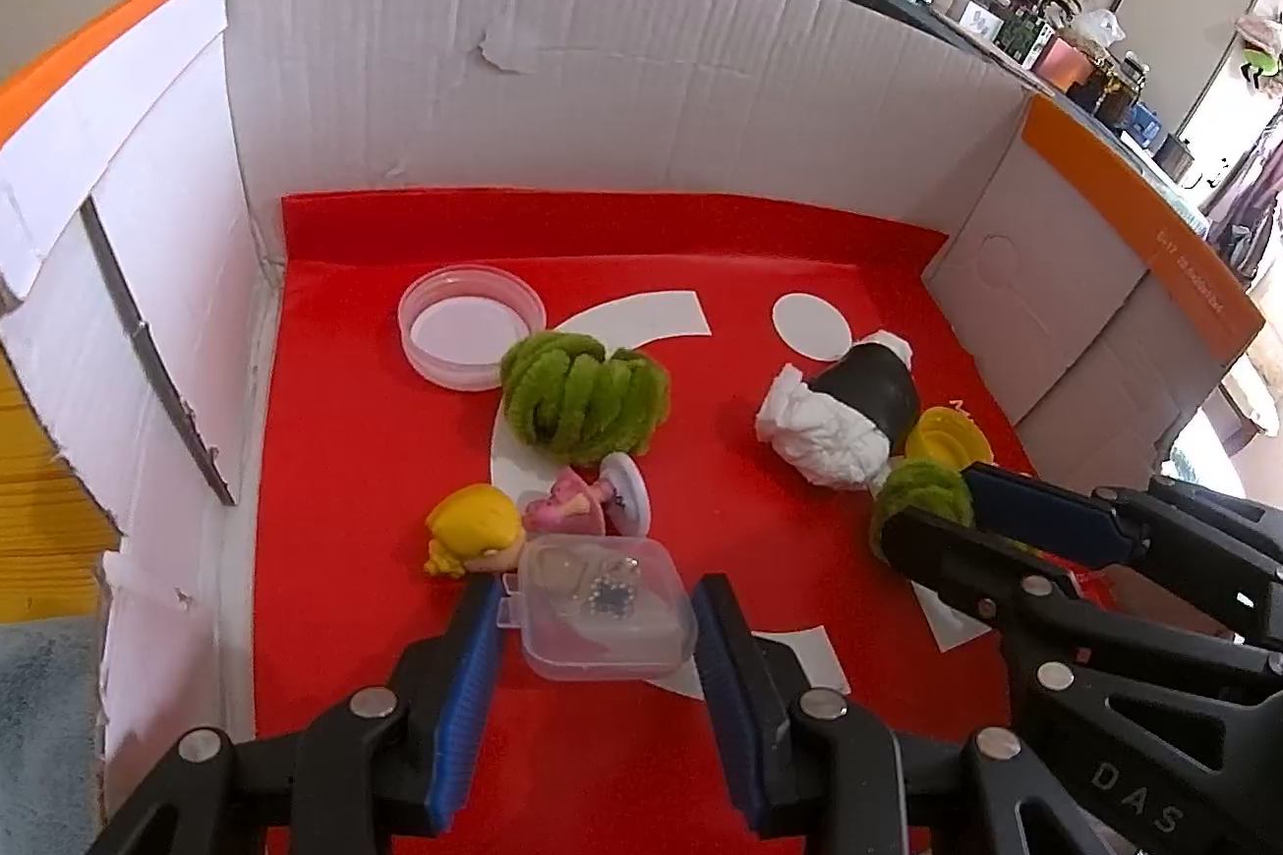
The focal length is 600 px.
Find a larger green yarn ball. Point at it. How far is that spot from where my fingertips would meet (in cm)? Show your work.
Where the fingertips would meet: at (597, 595), depth ≈ 13.1 cm
Larger green yarn ball: at (577, 401), depth ≈ 13.7 cm
Forward = object depth - fingertip depth = 13.7 - 13.1 = 0.6 cm
Right of the fingertips ≈ -0.5 cm
Down from the fingertips ≈ -4.3 cm
Straight-line distance = √(forward² + right² + down²) = √(0.6² + (-0.5)² + (-4.3)²) = 4.4 cm
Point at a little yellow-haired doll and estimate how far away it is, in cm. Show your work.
Position in the image: (479, 535)
Edge pixels: (429, 530), (523, 530)
Size in pixels = 523 - 429 = 94 px
Real size ≈ 2.0 cm
Distance from the camera = focal length · real size / size in pixels = 600 · 2.0 / 94 = 12.8 cm
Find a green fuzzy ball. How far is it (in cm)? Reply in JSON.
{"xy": [927, 485], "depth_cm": 14.1}
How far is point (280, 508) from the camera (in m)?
0.13
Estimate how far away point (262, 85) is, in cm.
12.2
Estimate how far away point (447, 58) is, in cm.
13.5
